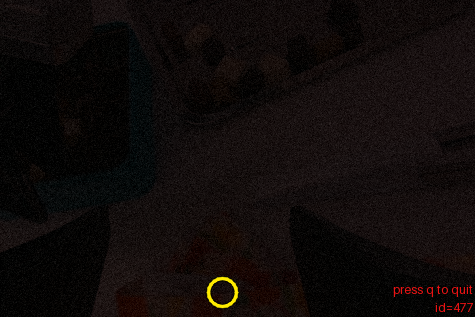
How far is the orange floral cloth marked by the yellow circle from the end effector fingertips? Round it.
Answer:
approximately 0.10 metres
